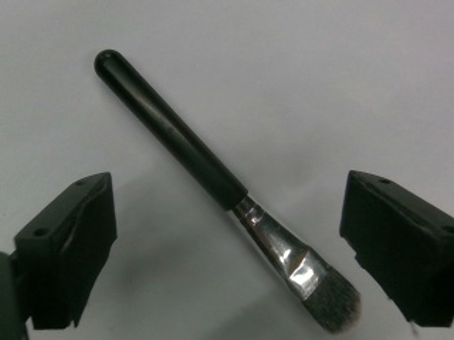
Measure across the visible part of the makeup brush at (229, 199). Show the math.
True size ≈ 13.8 cm
Edges: (95, 65), (353, 322)
Apparent size = √((353 - 95)² + (322 - 65)²) = 364 px
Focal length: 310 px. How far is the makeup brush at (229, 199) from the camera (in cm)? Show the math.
Distance from the camera = focal length × true size / apparent size = 310 × 13.8 / 364 = 11.8 cm
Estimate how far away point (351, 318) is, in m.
0.118
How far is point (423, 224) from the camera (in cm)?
6.5
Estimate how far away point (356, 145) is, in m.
0.130
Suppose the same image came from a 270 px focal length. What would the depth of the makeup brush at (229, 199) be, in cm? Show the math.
Distance from the camera = focal length × true size / apparent size = 270 × 13.8 / 364 = 10.2 cm
